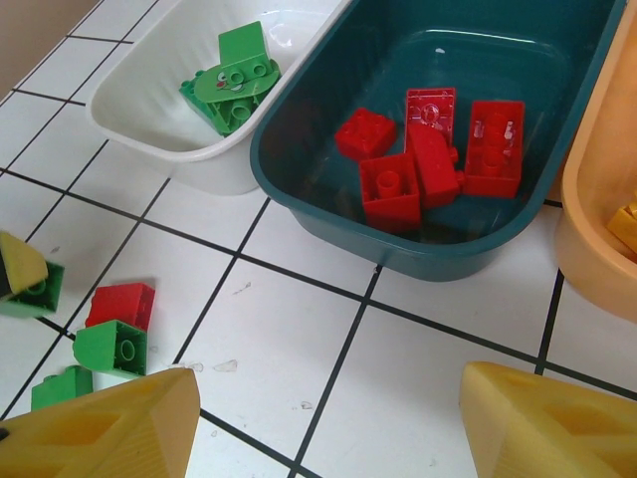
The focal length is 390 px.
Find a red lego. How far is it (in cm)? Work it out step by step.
Pixel: (368, 134)
Opposite edges: (349, 157), (383, 115)
Span in pixels = √((383 - 349)² + (157 - 115)²) = 54 px
Actual span ≈ 3.7 cm
Depth = focal length × actual span / span in pixels = 390 × 3.7 / 54 = 26.7 cm
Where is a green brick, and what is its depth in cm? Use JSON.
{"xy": [63, 387], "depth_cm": 24.7}
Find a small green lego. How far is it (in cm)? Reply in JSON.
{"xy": [36, 301], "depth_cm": 23.2}
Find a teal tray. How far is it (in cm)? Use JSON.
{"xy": [535, 54], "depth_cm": 29.9}
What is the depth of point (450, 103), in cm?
26.3
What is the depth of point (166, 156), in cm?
25.4
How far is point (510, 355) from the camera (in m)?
0.210
